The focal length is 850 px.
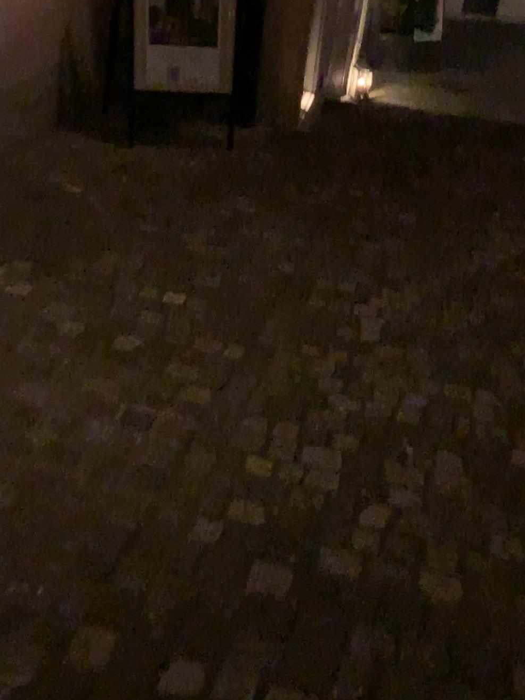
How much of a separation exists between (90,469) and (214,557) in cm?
43

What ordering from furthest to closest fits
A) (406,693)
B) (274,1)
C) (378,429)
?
(274,1) > (378,429) > (406,693)

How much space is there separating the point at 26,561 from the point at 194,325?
1232 millimetres

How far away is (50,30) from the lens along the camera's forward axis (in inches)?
172

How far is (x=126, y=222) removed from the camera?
3612mm

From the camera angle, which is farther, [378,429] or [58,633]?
[378,429]

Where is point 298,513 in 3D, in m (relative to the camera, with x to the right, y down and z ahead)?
(0.09, 0.40, 2.06)

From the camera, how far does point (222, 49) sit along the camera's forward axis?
15.2ft

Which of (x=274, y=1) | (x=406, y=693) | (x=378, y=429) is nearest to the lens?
(x=406, y=693)

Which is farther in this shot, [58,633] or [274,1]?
[274,1]

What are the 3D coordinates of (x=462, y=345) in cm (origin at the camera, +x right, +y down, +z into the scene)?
(69, -1, 296)

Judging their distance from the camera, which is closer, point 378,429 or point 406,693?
point 406,693

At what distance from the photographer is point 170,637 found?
1.68m

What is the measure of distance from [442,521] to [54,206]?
7.60 ft

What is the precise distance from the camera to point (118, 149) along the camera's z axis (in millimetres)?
4480

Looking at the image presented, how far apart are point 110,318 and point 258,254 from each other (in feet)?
2.82

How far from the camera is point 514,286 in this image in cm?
351

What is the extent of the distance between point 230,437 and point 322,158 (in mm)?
2784

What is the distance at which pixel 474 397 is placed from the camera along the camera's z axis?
2642 millimetres

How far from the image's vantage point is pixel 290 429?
2.39 meters

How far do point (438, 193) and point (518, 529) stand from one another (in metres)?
2.77

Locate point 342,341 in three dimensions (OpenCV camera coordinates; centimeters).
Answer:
(27, -3, 290)

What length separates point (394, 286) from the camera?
3.37m
